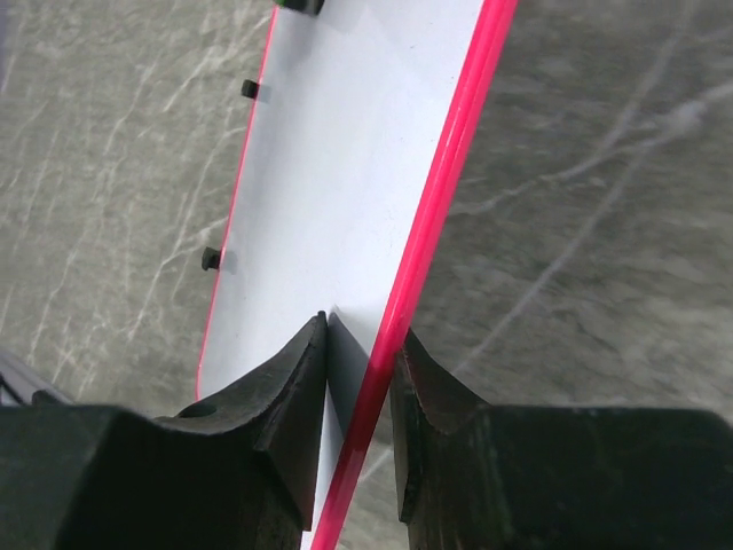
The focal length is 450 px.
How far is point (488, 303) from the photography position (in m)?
0.31

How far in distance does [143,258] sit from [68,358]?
19.9 centimetres

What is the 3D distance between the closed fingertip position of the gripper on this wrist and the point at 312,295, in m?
0.03

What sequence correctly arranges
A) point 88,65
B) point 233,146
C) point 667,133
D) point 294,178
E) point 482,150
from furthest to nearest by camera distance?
point 88,65 → point 233,146 → point 482,150 → point 667,133 → point 294,178

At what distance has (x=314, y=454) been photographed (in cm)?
11.5

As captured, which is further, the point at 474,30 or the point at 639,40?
the point at 639,40

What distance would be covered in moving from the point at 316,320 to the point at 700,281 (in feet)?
0.76

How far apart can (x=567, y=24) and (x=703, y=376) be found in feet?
0.73

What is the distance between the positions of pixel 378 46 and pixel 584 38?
18.3 cm

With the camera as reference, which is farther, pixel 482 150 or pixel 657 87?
pixel 482 150

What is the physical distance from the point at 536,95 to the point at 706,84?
89 mm

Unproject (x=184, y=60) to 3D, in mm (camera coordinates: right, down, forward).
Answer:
(-179, -200, 418)

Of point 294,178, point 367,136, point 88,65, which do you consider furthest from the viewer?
point 88,65

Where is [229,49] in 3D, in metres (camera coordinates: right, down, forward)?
(-0.128, -0.196, 0.392)

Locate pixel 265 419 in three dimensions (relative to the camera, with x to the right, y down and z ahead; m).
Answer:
(-0.018, 0.024, 0.072)

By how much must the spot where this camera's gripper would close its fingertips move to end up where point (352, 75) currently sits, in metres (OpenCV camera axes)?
(-0.004, -0.093, 0.020)

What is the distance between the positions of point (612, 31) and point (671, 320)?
17.3cm

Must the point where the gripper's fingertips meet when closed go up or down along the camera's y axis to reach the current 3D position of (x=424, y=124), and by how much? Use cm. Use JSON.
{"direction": "up", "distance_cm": 5.7}

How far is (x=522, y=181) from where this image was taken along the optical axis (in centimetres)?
29.1

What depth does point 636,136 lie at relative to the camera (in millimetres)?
260

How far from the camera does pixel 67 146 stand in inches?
20.20

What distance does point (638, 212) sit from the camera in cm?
26.3

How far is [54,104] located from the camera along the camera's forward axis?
0.52m

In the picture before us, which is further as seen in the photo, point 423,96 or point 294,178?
point 294,178

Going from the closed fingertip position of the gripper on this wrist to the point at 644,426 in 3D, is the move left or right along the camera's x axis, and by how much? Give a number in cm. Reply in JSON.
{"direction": "right", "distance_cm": 2.5}

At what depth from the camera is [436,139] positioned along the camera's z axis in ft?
0.36

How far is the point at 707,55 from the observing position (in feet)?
0.80
